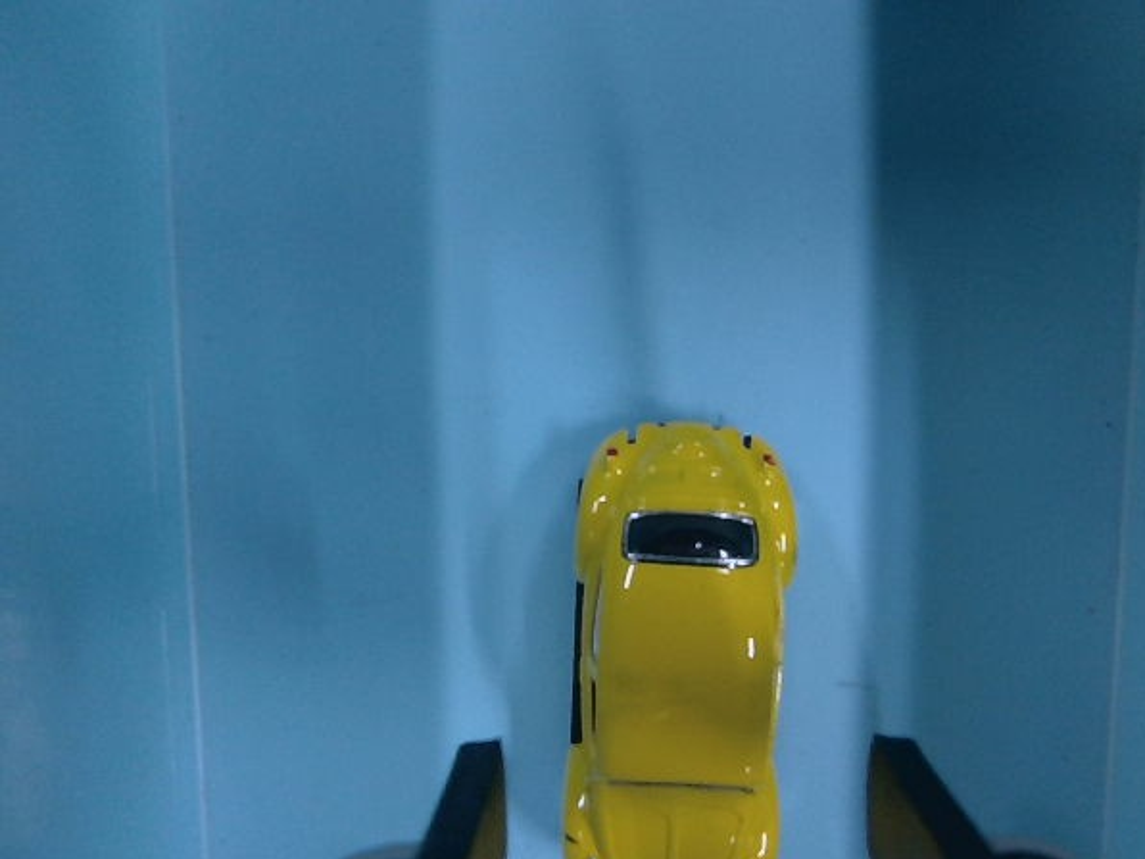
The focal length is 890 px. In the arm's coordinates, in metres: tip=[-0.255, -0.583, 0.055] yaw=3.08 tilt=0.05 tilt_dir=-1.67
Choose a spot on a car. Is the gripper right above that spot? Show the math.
Car: at (684, 508)
Where the gripper would land: (680, 758)
Offset right in the image ≈ 0.002 m
Offset up in the image ≈ 0.049 m
Image right, in the arm's axes = (cos(yaw), sin(yaw)) = (cos(3.08), sin(3.08)) = (-0.998, 0.062)
Image up, in the arm's axes = (-sin(yaw), cos(yaw)) = (-0.062, -0.998)
Move = offset right × image right + offset up × image up = 0.002 × (-0.998, 0.062) + 0.049 × (-0.062, -0.998) = (-0.005, -0.049) m
Goal = tip + move = (-0.255, -0.583) + (-0.005, -0.049) = (-0.260, -0.632) m
Distance to move = √((-0.005)² + (-0.049)²) = 0.049 m
Lined up (within 0.02 m)? 0.049 ≥ 0.02, so no
